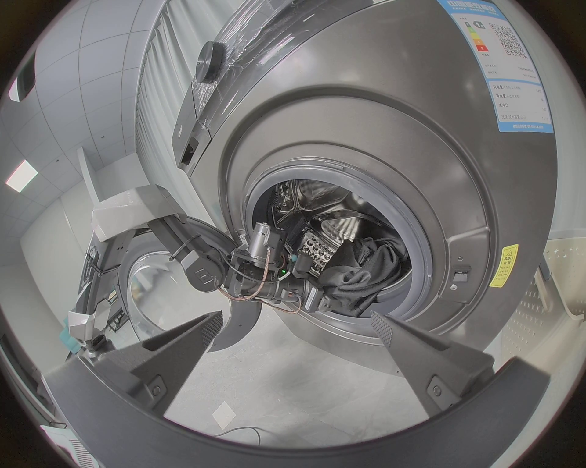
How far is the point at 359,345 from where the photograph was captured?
1.076 ft

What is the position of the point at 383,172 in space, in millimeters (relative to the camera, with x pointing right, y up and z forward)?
(80, 55, 123)

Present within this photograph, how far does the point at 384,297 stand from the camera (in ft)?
0.91

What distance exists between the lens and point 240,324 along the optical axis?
0.41 m

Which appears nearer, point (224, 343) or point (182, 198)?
point (224, 343)

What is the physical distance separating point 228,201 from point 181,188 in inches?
77.29

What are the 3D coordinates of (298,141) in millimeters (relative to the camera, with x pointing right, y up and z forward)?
(6, 99, 154)

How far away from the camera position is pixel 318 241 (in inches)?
23.92

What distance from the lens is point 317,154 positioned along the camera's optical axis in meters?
0.15

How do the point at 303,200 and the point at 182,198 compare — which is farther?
the point at 182,198

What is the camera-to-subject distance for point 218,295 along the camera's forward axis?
37.1 centimetres

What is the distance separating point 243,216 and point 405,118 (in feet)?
0.94

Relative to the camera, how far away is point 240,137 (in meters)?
0.19

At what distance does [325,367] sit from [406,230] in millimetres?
587

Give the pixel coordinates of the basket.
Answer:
[561, 287]

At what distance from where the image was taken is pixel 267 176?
0.20 metres

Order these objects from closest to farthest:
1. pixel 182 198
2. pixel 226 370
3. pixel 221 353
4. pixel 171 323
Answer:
pixel 171 323 < pixel 226 370 < pixel 221 353 < pixel 182 198

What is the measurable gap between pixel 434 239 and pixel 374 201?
0.07 m
